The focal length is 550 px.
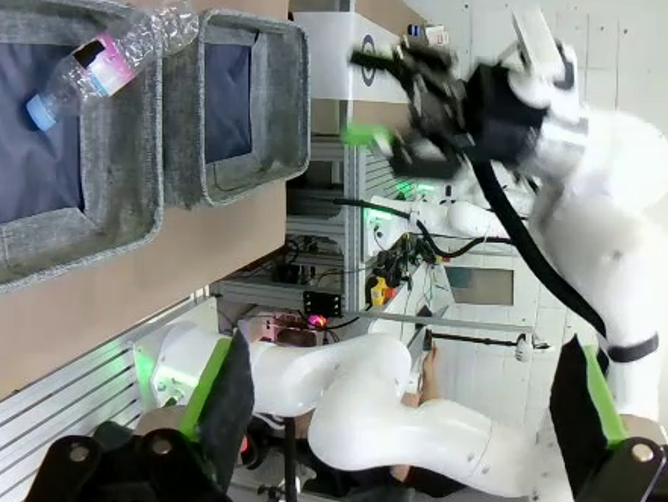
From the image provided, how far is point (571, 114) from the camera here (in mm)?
440

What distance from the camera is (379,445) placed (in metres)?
0.711

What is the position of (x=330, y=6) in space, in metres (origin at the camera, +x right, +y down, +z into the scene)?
(-0.036, -1.505, 3.183)

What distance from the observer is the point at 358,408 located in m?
0.718

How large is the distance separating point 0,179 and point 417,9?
3260mm

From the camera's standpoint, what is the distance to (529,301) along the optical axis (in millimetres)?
3098

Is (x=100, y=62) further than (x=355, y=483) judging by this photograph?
No

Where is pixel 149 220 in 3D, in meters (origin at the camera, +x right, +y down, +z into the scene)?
(-0.181, -0.028, 0.517)

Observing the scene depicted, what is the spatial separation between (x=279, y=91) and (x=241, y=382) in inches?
29.02

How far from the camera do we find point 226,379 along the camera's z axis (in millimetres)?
125

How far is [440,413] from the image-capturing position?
738 millimetres

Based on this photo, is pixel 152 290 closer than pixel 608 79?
Yes

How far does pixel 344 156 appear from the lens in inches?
72.00

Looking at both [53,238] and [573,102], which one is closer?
[573,102]

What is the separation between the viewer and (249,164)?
80.7cm

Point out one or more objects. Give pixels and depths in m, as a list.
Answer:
- bottle [106, 64]: 0.416 m

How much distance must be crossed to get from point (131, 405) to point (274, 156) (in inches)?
18.10

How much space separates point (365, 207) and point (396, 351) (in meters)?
1.021
